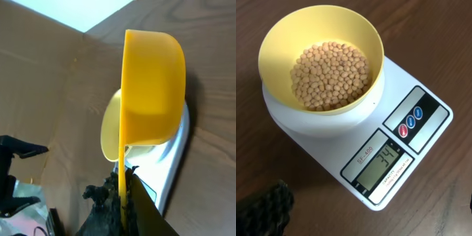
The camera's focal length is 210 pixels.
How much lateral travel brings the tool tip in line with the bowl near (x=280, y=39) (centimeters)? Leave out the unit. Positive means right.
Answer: -10.7
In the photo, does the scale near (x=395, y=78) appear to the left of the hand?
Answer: no
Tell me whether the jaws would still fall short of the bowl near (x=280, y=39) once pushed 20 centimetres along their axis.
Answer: no
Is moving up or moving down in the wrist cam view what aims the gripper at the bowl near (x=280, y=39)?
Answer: up
